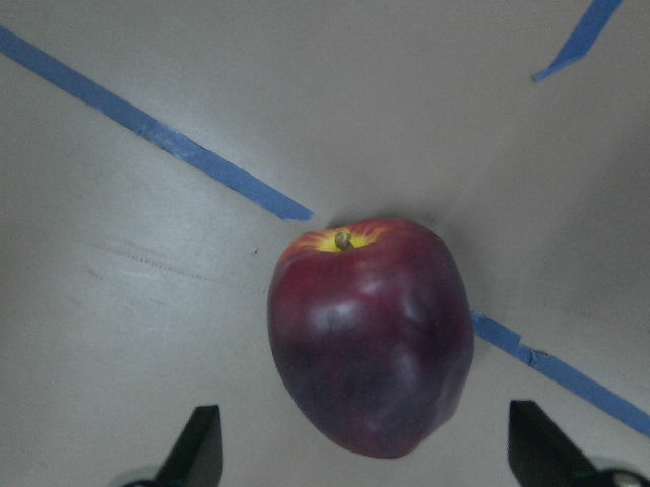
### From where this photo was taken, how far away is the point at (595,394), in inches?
8.6 in

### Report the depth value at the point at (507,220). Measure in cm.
20.4 cm

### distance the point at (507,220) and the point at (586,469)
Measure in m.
0.115 m

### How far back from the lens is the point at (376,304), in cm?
15.3 cm

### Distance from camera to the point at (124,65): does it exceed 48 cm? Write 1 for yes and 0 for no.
0

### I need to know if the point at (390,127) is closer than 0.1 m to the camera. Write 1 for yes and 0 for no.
0

